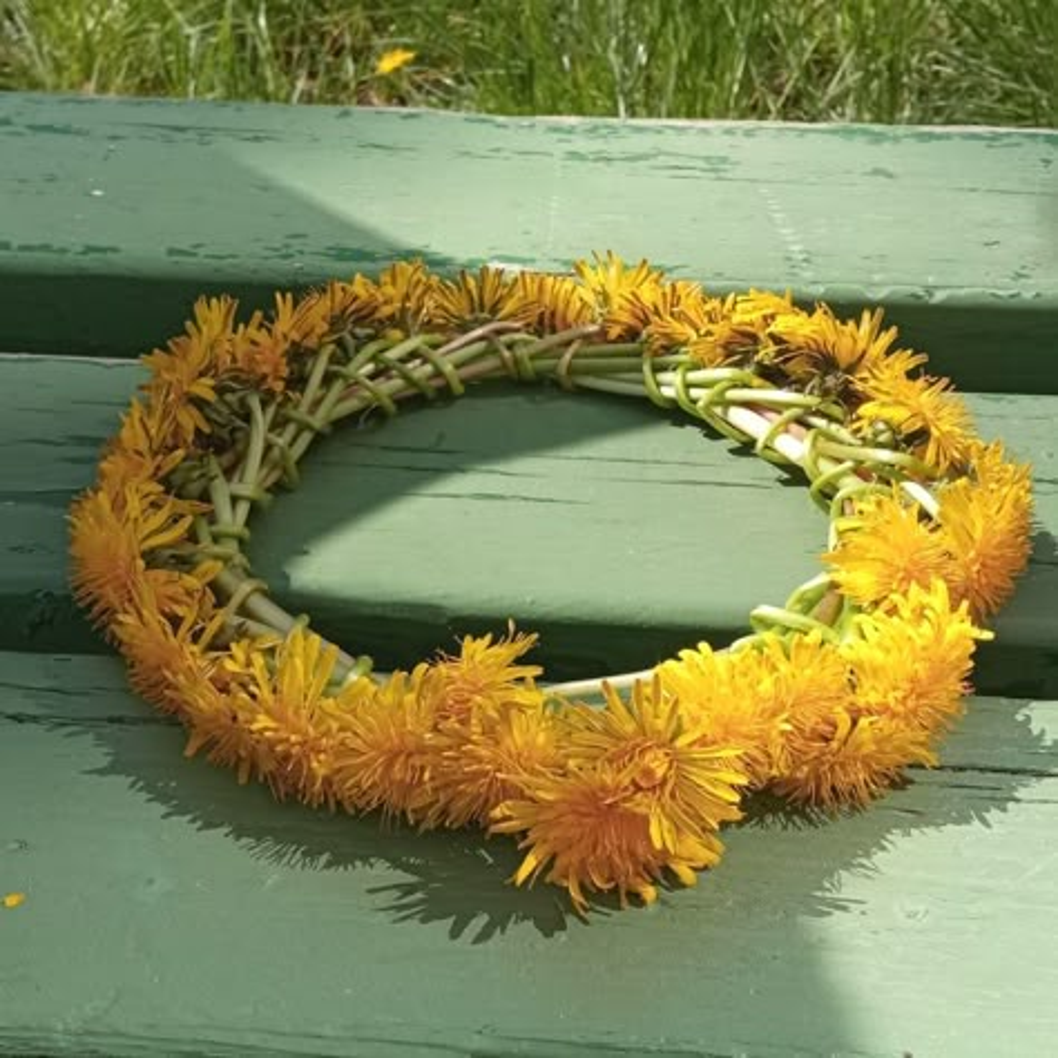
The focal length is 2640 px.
How far is the wreath of yellow flowers seen at column 494, row 704 to the yellow dandelion flower seen at column 626, row 802? I need it in inches. -> Approximately 1.5 in.
Judging by the image, how wide do you think the yellow dandelion flower seen at column 626, row 802 is? I need it in inches. -> Approximately 1.7 in.
Give the true size of the wreath of yellow flowers along its longest axis. I need it in inches. -> 8.6 in.
Could you estimate how far the yellow dandelion flower seen at column 626, row 802 is from the camera? I need it in inches. -> 21.5 in.
